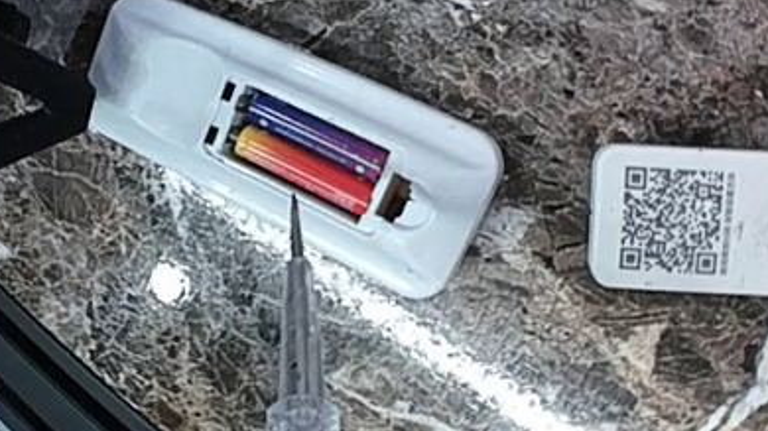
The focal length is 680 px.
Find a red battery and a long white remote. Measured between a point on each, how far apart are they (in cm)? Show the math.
Red battery: pixel (272, 154), depth: about 18.6 cm
Long white remote: pixel (684, 219), depth: about 14.5 cm
Offset in the image plane: about 10.2 cm
Depth offset = 18.6 - 14.5 = 4.1 cm
Distance = sqrt(offset in the image plane^2 + depth offset^2) = sqrt(10.2^2 + 4.1^2) = 11.0 cm
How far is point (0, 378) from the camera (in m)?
0.271
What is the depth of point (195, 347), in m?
0.227
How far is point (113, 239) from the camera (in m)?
0.235
